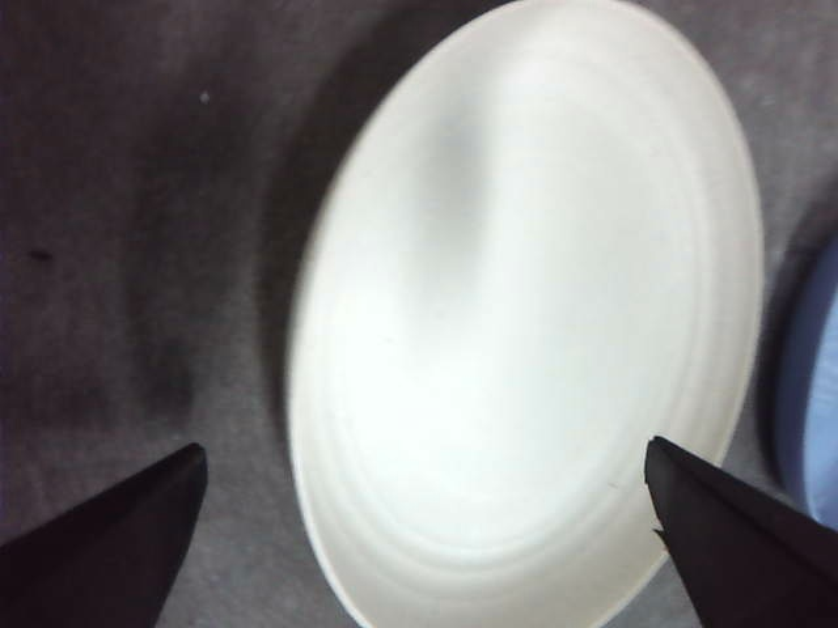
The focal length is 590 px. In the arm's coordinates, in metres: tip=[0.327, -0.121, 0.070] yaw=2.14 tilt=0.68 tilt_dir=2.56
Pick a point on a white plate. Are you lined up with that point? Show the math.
White plate: pixel (524, 314)
Where the gripper would land, going straight down: (338, 414)
Offset right in the image ~ 0.069 m
Offset up in the image ~ 0.022 m
Image right, in the arm's axes = (cos(yaw), sin(yaw)) = (cos(2.14), sin(2.14)) = (-0.539, 0.842)
Image up, in the arm's axes = (-sin(yaw), cos(yaw)) = (-0.842, -0.539)
Move = offset right * image right + offset up * image up = 0.069 * (-0.539, 0.842) + 0.022 * (-0.842, -0.539) = (-0.056, 0.046) m
Target = tip + move = (0.327, -0.121) + (-0.056, 0.046) = (0.271, -0.075) m
Length of the move = sqrt((-0.056)**2 + 0.046**2) = 0.072 m
Lined up (within 0.02 m)? 0.072 >= 0.02, so no
